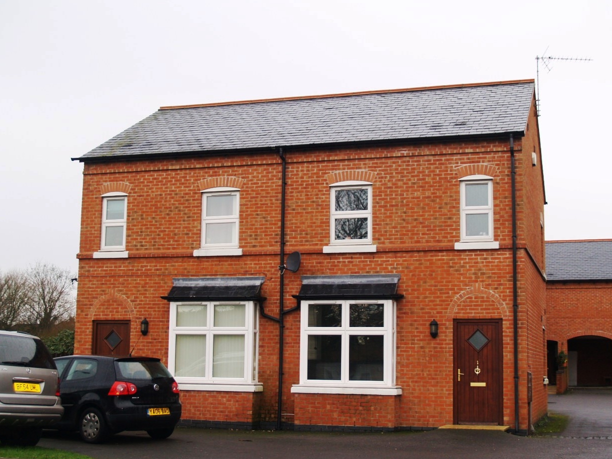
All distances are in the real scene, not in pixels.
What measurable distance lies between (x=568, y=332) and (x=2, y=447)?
92.7 feet

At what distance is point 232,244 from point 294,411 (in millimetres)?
3985

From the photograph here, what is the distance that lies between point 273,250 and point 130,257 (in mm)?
3560

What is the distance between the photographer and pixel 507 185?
1600cm

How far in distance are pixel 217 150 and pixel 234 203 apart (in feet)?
4.26

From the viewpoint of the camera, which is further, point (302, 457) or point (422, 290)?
point (422, 290)

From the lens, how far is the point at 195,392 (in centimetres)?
1704

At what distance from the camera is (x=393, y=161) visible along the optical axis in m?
16.9

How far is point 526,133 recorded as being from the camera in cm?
1744

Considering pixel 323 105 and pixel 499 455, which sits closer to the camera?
pixel 499 455

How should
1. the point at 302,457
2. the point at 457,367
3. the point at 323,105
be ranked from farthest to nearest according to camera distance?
the point at 323,105
the point at 457,367
the point at 302,457

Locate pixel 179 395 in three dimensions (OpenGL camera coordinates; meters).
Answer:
(-2.34, -3.07, -14.39)

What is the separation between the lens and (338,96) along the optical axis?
20644 mm

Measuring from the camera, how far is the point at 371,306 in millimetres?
16272

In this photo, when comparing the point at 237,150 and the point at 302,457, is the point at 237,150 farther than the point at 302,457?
Yes

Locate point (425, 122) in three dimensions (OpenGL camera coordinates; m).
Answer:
(2.68, 2.41, -17.49)

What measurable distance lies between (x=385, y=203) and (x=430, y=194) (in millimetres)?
985

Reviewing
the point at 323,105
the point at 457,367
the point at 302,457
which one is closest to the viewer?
the point at 302,457

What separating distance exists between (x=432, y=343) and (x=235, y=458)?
5.58 meters

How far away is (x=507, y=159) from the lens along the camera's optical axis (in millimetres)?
16078

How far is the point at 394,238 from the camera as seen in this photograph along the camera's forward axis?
54.5 feet

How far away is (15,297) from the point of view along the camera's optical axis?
49.3 m

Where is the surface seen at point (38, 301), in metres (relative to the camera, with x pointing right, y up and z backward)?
(-17.52, -4.69, -51.04)
